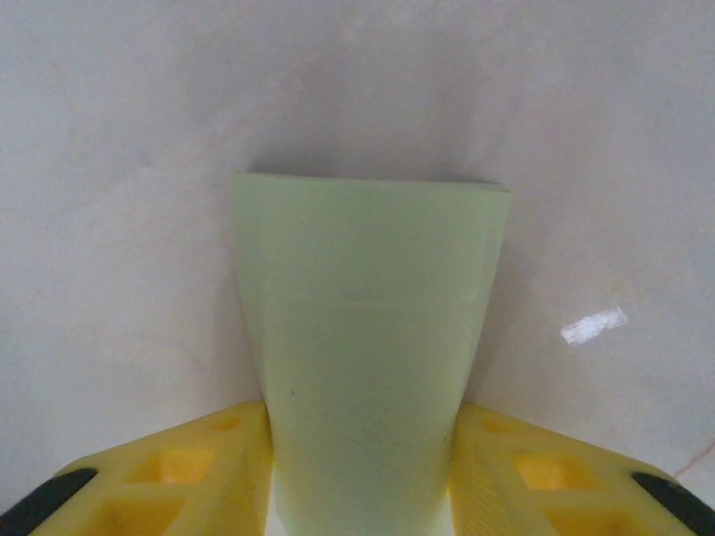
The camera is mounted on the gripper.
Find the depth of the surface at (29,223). 3.3 in.
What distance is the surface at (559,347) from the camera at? 3.4 in.
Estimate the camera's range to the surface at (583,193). 3.0 in.
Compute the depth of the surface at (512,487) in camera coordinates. 2.4 in.
